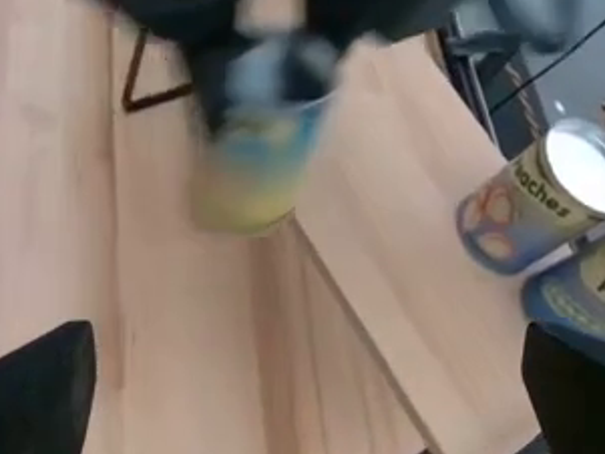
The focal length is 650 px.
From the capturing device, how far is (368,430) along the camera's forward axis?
1.791 ft

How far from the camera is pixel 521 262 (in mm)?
461

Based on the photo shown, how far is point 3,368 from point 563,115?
2473 millimetres

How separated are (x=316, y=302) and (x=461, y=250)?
15.4 centimetres

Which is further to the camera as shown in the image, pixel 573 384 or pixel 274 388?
pixel 274 388

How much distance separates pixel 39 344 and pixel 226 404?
43.7 cm

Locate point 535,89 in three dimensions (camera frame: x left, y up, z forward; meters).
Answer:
(-0.813, 0.482, 2.341)

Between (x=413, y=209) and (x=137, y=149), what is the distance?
26.0cm

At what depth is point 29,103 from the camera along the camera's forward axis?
562mm

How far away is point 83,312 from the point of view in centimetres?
49.8

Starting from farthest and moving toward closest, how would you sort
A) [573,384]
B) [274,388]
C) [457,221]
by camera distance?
[274,388] > [457,221] > [573,384]

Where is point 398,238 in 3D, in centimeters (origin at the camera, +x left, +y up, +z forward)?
(-6.7, -0.8, 46.1)

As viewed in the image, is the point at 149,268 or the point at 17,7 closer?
the point at 149,268

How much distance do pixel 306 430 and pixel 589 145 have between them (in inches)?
11.78

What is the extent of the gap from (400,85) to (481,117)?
9.83 inches

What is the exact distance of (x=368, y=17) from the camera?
10.74 inches

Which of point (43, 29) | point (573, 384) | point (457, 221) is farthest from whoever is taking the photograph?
point (43, 29)

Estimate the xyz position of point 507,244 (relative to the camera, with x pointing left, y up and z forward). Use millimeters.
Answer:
(-138, -12, 452)

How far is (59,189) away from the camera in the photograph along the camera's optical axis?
0.54 m

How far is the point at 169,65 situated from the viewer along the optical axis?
0.64 meters

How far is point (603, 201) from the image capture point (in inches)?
16.14

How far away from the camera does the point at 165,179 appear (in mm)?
579

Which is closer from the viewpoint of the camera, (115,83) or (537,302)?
(537,302)
